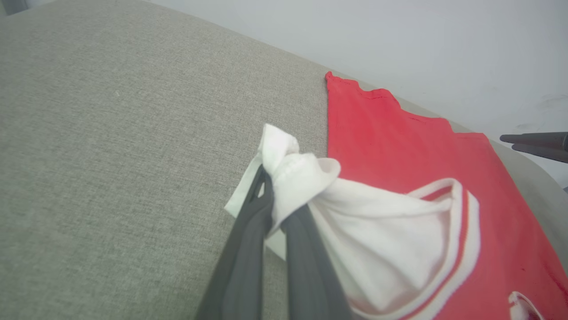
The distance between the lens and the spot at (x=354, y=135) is 10.3 inches.
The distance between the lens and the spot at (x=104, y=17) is 10.7 inches.
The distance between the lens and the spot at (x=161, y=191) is 5.8 inches.
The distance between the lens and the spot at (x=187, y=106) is 8.1 inches.
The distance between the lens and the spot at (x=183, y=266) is 5.1 inches.
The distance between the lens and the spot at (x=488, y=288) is 7.4 inches.
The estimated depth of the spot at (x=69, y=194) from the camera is 5.1 inches.
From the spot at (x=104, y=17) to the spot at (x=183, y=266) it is 13.0 inches.
